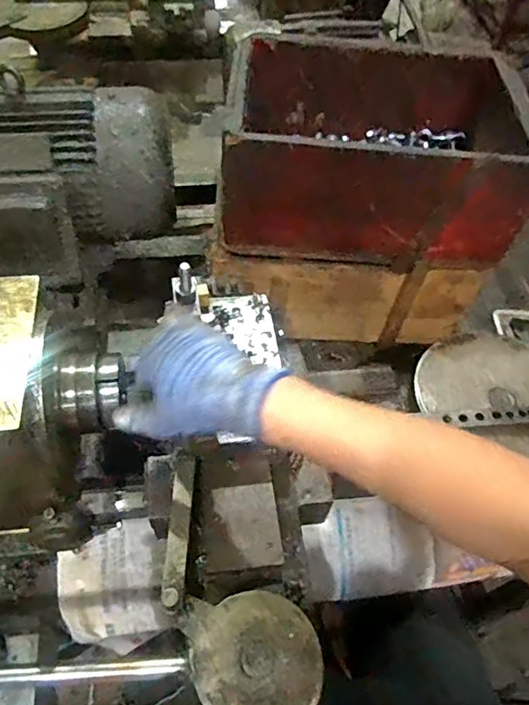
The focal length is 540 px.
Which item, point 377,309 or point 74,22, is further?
point 74,22

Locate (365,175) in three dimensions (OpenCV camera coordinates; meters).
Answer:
(0.106, -0.188, 0.585)

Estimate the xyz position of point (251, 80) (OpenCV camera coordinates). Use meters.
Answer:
(-0.018, -0.360, 0.723)

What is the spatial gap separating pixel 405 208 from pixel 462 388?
0.699 ft

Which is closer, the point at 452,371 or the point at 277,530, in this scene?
the point at 277,530

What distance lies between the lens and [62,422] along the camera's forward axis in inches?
17.83

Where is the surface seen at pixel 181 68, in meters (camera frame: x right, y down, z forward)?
(-0.275, -0.931, 1.773)

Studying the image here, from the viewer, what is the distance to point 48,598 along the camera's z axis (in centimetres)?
60.0

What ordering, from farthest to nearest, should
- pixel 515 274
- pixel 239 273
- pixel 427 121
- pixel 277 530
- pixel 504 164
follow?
pixel 515 274 → pixel 427 121 → pixel 239 273 → pixel 504 164 → pixel 277 530

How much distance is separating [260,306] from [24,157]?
1.102ft

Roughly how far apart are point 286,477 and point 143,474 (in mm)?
143

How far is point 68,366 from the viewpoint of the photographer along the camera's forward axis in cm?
46.2

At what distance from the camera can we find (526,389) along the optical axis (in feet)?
2.04

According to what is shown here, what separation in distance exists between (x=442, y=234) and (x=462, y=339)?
128 mm

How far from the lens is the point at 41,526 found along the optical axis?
496 millimetres

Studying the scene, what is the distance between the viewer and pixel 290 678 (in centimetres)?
40.7

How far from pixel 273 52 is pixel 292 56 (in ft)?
0.08

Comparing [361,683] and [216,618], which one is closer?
[216,618]

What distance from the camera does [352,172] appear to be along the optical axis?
0.58 metres

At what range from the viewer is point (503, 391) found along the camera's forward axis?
0.62 m

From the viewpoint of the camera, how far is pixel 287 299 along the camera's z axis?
727 mm

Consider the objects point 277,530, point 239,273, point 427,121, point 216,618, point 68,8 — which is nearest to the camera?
point 216,618

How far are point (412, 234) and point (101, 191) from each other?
379 millimetres
